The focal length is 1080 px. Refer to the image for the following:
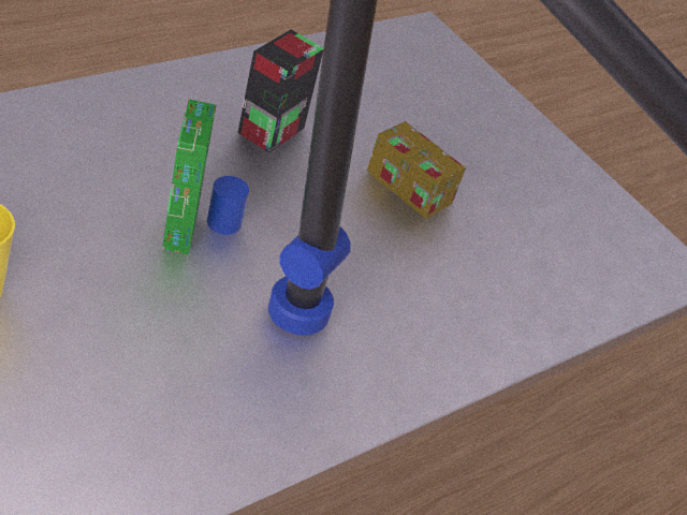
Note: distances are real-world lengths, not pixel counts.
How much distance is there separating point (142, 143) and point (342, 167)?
475 millimetres

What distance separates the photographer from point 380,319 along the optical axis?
1.461 meters

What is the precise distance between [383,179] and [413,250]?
14.5 cm

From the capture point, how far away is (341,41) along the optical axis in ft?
3.721

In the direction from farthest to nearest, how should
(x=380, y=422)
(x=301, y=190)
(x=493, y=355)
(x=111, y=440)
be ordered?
(x=301, y=190)
(x=493, y=355)
(x=380, y=422)
(x=111, y=440)

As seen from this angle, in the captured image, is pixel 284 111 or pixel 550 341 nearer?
pixel 550 341

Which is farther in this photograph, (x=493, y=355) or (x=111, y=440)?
(x=493, y=355)

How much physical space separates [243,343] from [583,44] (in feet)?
1.951

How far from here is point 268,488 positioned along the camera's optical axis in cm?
123.2

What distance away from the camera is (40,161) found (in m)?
1.533

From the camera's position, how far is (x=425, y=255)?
157.2 centimetres

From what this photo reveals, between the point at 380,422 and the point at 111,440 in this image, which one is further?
the point at 380,422

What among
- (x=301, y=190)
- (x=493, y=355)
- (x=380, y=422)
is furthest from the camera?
(x=301, y=190)

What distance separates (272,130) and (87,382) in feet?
1.728

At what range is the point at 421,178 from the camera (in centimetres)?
160.3

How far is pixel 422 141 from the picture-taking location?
1.640m

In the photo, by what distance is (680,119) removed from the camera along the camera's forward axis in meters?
1.000

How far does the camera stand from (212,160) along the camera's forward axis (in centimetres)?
161.8

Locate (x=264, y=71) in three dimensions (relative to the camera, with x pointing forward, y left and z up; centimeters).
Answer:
(158.0, 11.6, 27.3)

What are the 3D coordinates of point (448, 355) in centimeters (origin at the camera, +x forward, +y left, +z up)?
(144.1, -14.0, -13.1)

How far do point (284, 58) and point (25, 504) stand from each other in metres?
0.743

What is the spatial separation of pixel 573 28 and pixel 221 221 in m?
0.644

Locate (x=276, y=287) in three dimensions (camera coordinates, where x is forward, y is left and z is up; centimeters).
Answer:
(141.2, 8.8, -3.9)
